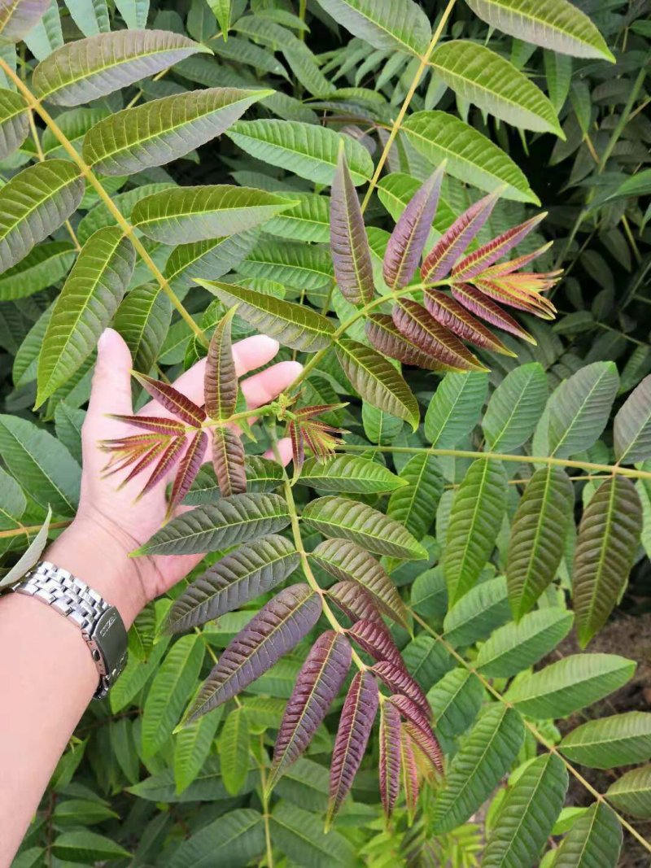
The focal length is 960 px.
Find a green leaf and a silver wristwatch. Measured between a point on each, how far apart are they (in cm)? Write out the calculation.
Green leaf: at (164, 129), depth ≈ 45.2 cm
Silver wristwatch: at (85, 617), depth ≈ 51.0 cm
Difference across the image ≈ 24.7 cm
Depth difference = 51.0 - 45.2 = 5.8 cm
Total distance = √(difference across the image² + depth difference²) = √(24.7² + 5.8²) = 25.4 cm
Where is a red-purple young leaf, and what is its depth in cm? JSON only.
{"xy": [311, 700], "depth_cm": 41.9}
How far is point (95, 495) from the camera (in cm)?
52.4
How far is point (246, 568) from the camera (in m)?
0.444
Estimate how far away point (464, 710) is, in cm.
57.0
